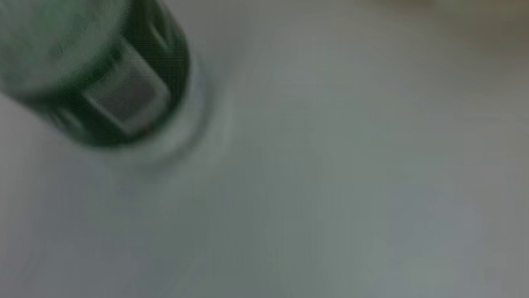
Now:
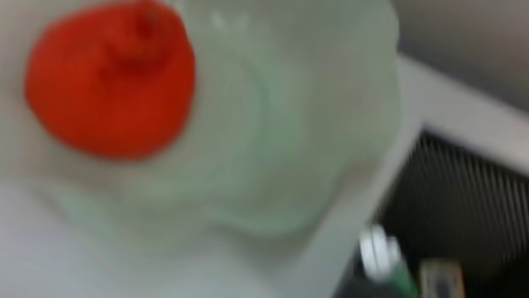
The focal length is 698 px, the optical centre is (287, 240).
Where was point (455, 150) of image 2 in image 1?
out of view
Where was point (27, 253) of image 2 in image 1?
[332, 61]
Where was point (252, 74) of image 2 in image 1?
out of view
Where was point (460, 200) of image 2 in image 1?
out of view
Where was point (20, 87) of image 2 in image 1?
out of view
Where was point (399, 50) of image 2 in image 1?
out of view
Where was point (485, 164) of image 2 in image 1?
out of view
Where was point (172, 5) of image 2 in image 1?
out of view
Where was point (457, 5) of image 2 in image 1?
out of view
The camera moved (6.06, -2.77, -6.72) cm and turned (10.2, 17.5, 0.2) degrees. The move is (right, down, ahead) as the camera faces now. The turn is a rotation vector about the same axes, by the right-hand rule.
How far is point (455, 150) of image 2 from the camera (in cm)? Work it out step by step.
Same point in image 1: out of view, so can't triangulate
Depth ≈ 27.8 cm
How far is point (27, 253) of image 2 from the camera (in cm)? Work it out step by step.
Same point in image 1: (332, 61)
Lens distortion: small
Corrected for the turn = (332, 61) rotated by (-10.2, -17.5, -0.2) degrees = (116, 187)
Shift in x = 116 − 27 = 89 px
Pixels from centre = 116 − 287 = -171 px
Depth = (focal length × move right − pixels from centre × move ahead) / shift = (698 × 6.06 − (-171) × (-6.72)) / 89 = (4229.88 − 1149.12) / 89 = 3080.76 / 89 = 34.6 cm
